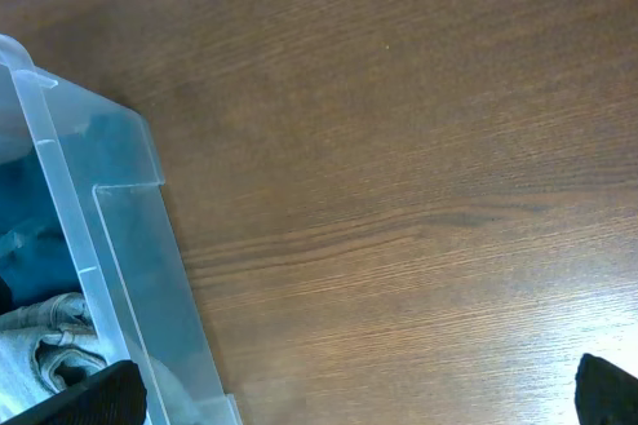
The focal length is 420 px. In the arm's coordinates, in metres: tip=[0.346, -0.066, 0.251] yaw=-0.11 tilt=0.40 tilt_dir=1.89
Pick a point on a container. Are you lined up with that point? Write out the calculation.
Container: pixel (9, 109)
Spot straight below the gripper: (399, 251)
Gap right in the picture ≈ -0.288 m
Gap up in the picture ≈ 0.110 m
Picture right, in the arm's axes = (cos(yaw), sin(yaw)) = (cos(-0.11), sin(-0.11)) = (0.994, -0.110)
Picture up, in the arm's axes = (-sin(yaw), cos(yaw)) = (0.110, 0.994)
Move = gap right × picture right + gap up × picture up = -0.288 × (0.994, -0.110) + 0.110 × (0.110, 0.994) = (-0.274, 0.141) m
Target = tip + move = (0.346, -0.066) + (-0.274, 0.141) = (0.072, 0.075) m
Length of the move = √((-0.274)² + 0.141²) = 0.308 m
Lined up (within 0.02 m)? 0.308 ≥ 0.02, so no
